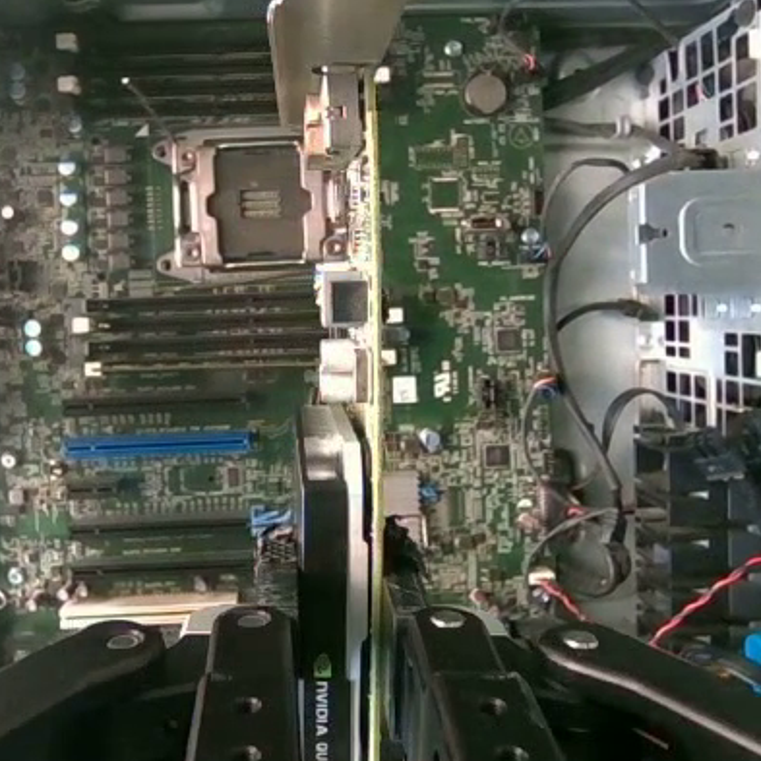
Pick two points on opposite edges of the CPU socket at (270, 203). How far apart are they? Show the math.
Real span ≈ 7.9 cm
Edges: (175, 207), (337, 201)
Span in the image = sqrt((337 - 175)^2 + (207 - 201)^2) = 162 px
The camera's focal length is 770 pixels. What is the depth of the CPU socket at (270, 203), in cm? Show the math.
Distance from the camera = focal length * real span / span in the image = 770 * 7.9 / 162 = 37.5 cm
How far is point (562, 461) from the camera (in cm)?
39.3
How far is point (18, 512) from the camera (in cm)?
37.8
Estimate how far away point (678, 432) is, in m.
0.313
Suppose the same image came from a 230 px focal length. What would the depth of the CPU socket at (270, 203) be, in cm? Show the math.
Distance from the camera = focal length * real span / span in the image = 230 * 7.9 / 162 = 11.2 cm
